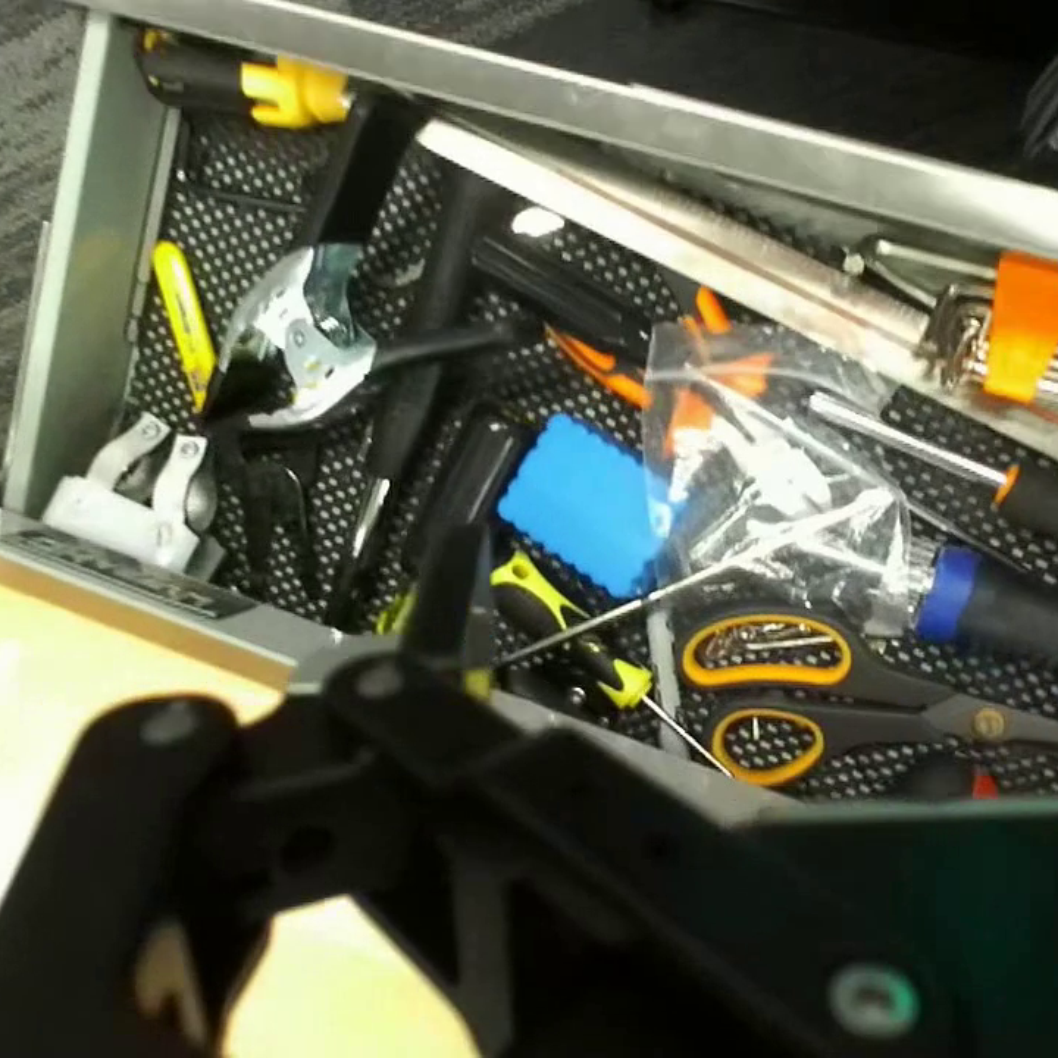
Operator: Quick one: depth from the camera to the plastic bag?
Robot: The picture puts the plastic bag at a depth of 408mm.
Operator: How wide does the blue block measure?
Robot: For the blue block, the width is 67mm.
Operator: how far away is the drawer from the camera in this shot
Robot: From the lens, the drawer is about 464mm away.
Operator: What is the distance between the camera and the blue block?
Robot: The blue block lies at roughly 428mm from the camera.
